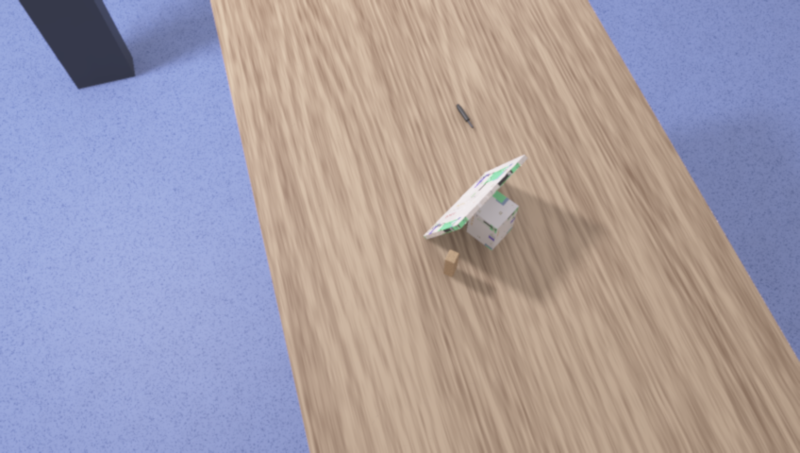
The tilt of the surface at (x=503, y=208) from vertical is 90 degrees.
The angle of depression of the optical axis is 62 degrees.
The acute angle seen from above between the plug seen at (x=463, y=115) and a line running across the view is 64 degrees.
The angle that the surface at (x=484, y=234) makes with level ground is 90 degrees.
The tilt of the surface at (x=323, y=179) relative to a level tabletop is 0 degrees.
